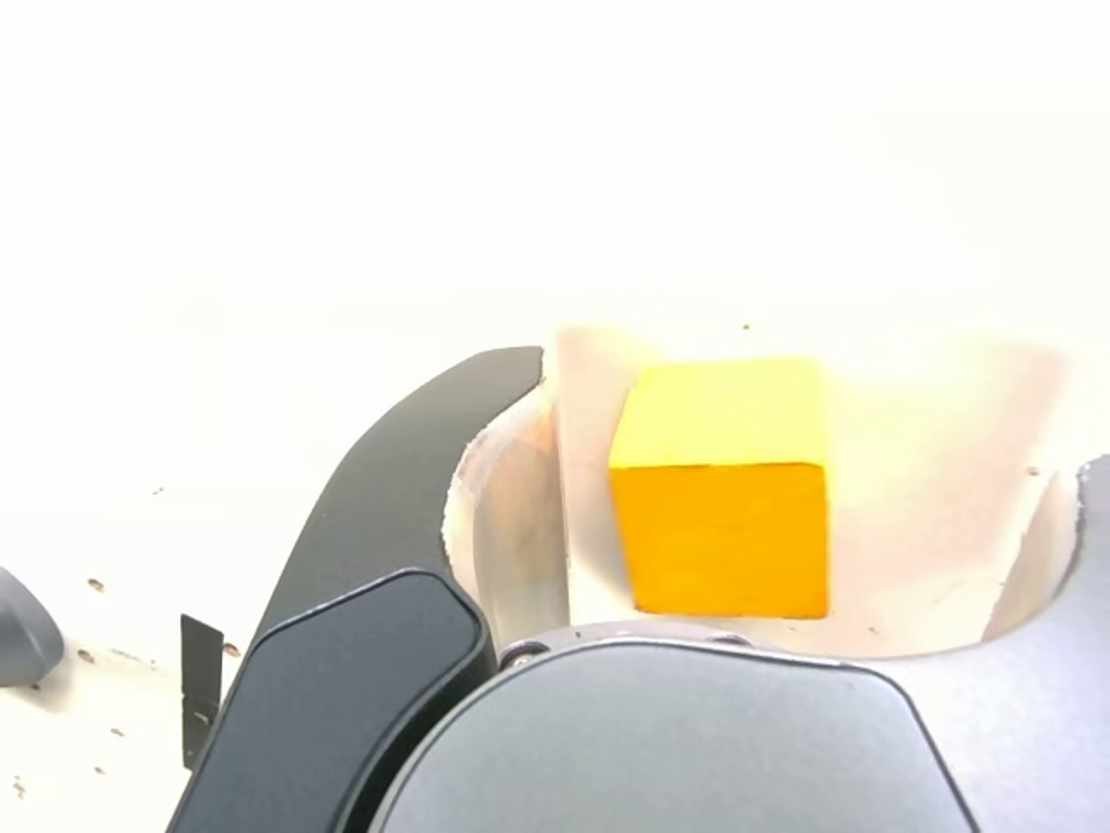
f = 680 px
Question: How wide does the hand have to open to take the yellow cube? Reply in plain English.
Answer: My estimate is 39mm.

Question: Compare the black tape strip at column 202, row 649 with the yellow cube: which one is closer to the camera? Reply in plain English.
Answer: The yellow cube, by the look of it.

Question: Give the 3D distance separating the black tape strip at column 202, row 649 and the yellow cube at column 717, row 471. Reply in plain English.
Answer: Close to 264mm.

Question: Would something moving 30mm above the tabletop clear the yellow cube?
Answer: no

